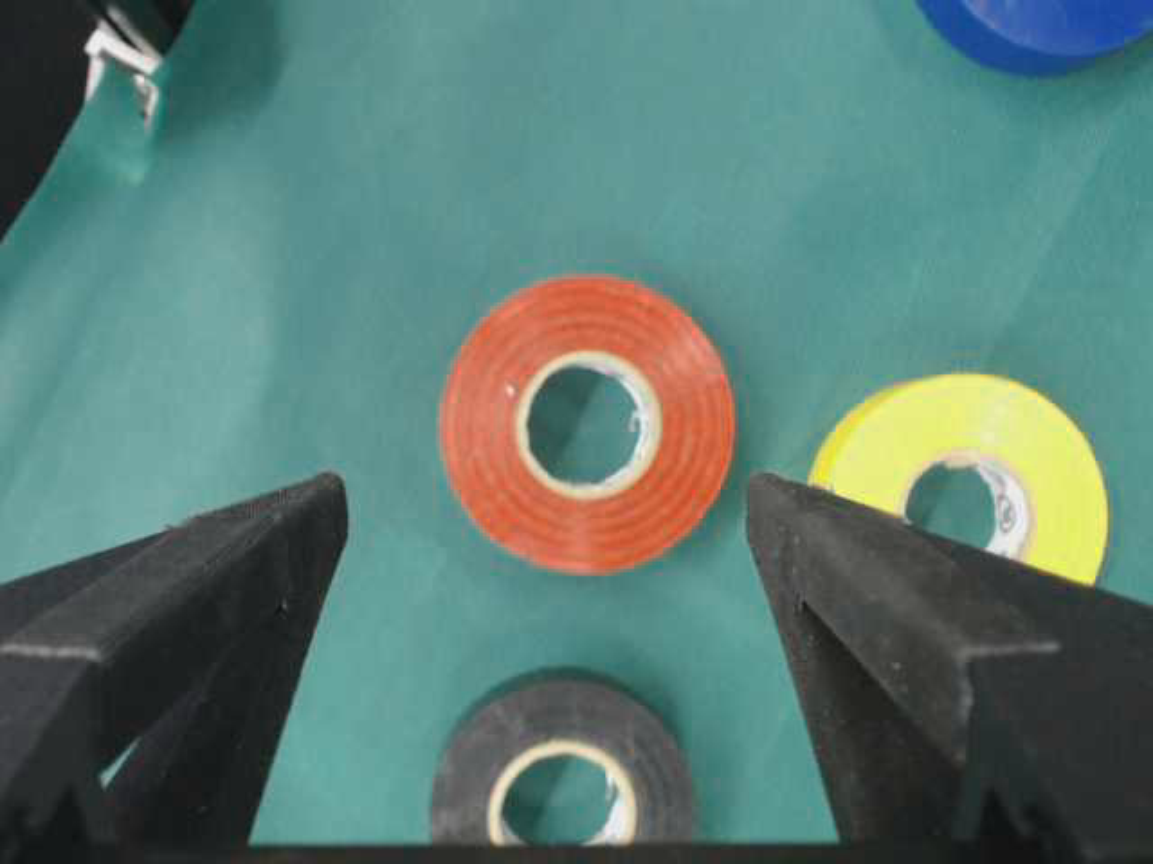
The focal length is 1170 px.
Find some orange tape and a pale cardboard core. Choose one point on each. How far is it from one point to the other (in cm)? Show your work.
Orange tape: at (609, 324), depth ≈ 28.5 cm
Pale cardboard core: at (599, 360), depth ≈ 28.6 cm
Difference across the image ≈ 0.9 cm
Depth difference = 28.6 - 28.5 = 0.1 cm
Straight-line distance = √(difference across the image² + depth difference²) = √(0.9² + 0.1²) = 0.9 cm
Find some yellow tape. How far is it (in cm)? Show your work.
Location: (991, 423)
Edge pixels: (852, 410), (1107, 504)
Apparent size = √((1107 - 852)² + (504 - 410)²) = 272 px
True size ≈ 6.8 cm
Depth = focal length × true size / apparent size = 1170 × 6.8 / 272 = 29.2 cm
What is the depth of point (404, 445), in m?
0.300
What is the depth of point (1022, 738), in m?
0.078
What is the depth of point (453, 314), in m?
0.300
